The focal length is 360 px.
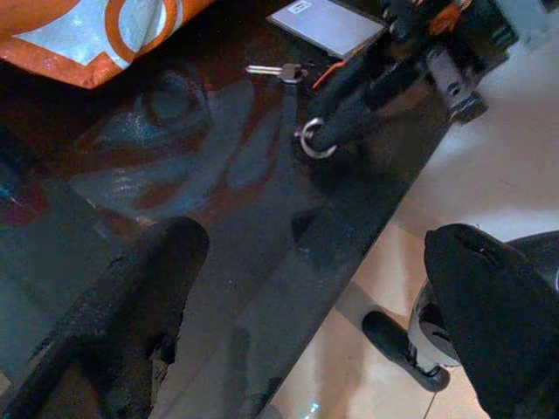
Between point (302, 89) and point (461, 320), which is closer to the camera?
point (461, 320)

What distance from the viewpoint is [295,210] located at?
0.223 meters

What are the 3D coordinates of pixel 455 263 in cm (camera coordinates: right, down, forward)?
(4.3, 1.2, 8.7)

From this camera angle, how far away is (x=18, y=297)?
203 millimetres

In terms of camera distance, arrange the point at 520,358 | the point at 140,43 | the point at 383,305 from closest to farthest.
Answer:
the point at 520,358
the point at 140,43
the point at 383,305

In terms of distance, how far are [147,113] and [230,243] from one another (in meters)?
0.121

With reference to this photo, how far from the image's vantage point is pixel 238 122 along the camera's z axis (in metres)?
0.250

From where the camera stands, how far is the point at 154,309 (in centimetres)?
7.0

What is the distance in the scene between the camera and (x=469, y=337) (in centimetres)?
7.8

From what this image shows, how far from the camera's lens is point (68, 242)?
0.216 metres

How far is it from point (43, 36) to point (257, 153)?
0.490 ft

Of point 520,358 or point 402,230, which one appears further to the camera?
point 402,230

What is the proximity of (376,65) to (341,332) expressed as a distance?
62.6 centimetres

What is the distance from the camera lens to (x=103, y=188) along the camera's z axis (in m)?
0.232

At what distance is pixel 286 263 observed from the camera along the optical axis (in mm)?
211

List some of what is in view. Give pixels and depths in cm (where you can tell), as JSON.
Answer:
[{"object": "small silver key", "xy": [275, 69], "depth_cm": 26.8}, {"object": "metal ring", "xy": [316, 140]}]

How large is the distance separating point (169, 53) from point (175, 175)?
0.116m

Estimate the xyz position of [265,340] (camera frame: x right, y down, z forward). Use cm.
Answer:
(-0.9, 7.0, 19.3)
